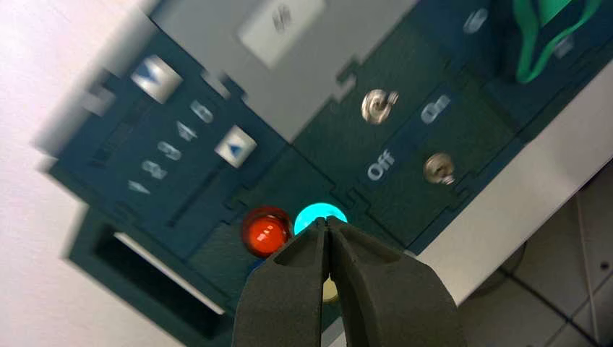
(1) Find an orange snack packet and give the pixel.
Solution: Not in the image
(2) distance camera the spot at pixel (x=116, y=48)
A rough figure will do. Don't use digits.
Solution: One hundred seventy-four millimetres
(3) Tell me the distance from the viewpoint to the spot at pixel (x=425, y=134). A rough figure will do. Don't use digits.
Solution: One hundred eighty-eight millimetres
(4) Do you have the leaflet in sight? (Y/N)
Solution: N
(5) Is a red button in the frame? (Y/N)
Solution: Y
